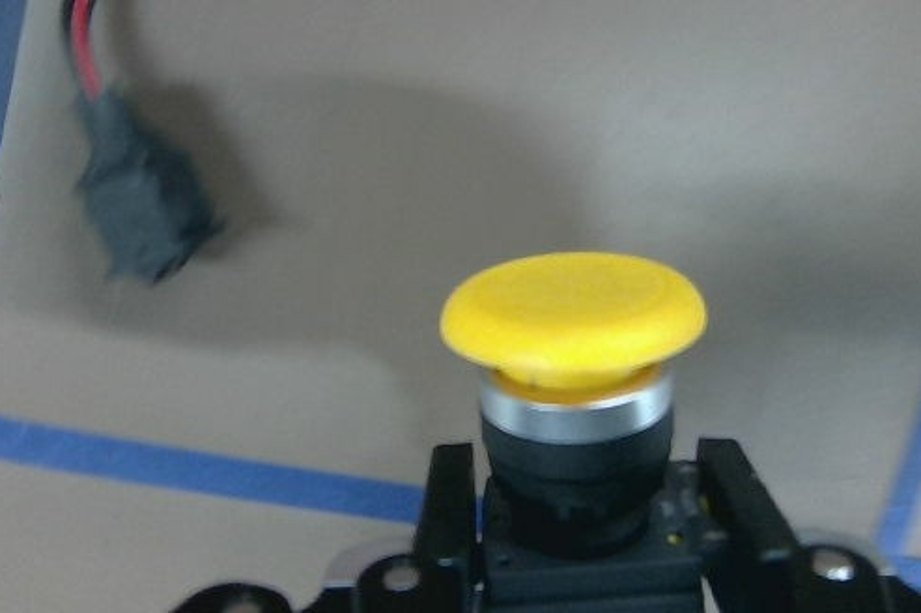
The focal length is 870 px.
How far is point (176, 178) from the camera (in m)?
0.176
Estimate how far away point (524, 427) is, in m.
0.125
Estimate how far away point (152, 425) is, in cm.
19.8
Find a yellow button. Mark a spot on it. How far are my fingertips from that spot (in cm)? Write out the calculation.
Where the fingertips would meet: pixel (584, 493), depth ≈ 16.0 cm
Yellow button: pixel (580, 320), depth ≈ 12.8 cm
Forward = object depth - fingertip depth = 12.8 - 16.0 = -3.2 cm
Right of the fingertips ≈ -0.3 cm
Down from the fingertips ≈ -3.7 cm
Straight-line distance = sqrt(forward^2 + right^2 + down^2) = sqrt((-3.2)^2 + (-0.3)^2 + (-3.7)^2) = 4.9 cm
